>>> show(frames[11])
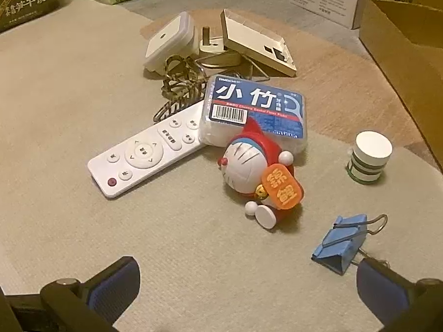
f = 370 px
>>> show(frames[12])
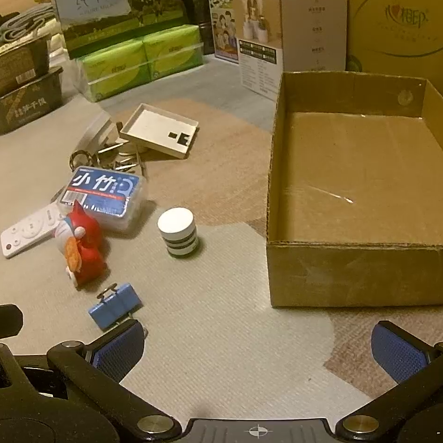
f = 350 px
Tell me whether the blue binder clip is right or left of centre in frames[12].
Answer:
left
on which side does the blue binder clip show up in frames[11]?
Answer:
right
